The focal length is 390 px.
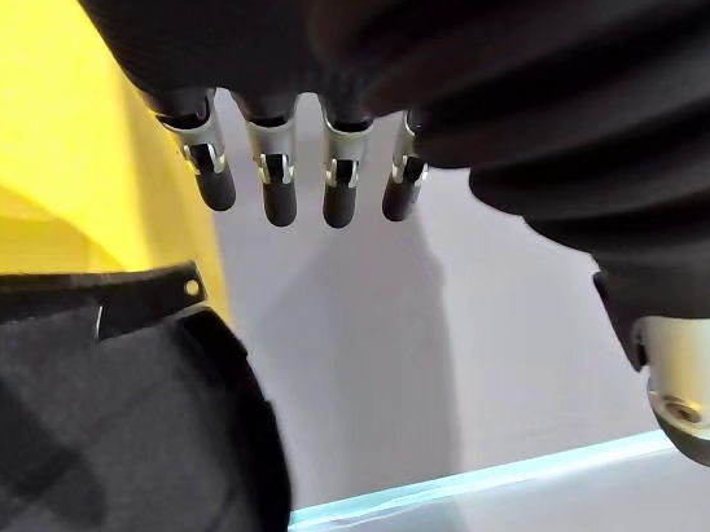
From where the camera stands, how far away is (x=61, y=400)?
9.0 cm

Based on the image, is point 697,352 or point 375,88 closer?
point 375,88

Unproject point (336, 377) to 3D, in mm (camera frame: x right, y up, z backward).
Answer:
(-32, -183, -633)

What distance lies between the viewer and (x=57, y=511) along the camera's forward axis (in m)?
0.099

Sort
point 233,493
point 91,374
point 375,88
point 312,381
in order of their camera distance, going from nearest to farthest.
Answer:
1. point 375,88
2. point 91,374
3. point 233,493
4. point 312,381

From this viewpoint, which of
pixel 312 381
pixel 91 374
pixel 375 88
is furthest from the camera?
pixel 312 381

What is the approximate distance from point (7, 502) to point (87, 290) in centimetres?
5.1

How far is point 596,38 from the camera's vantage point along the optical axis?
4.5 centimetres

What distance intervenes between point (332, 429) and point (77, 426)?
0.578m

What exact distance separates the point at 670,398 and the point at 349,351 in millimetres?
539

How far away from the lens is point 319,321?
2.101 feet

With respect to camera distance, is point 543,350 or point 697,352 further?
point 543,350

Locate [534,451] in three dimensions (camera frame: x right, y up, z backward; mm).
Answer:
(303, -314, -651)

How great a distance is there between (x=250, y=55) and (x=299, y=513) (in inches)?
27.11

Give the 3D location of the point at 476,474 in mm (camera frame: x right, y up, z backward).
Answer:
(199, -344, -633)

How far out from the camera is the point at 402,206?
0.555ft

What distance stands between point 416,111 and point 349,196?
8.6cm

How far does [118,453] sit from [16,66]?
4.75 inches

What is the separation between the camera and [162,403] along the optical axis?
0.111m

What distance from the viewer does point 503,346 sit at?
66.6 centimetres

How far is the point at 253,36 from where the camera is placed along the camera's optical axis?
6.8 cm

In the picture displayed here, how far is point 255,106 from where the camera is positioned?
9.7 centimetres
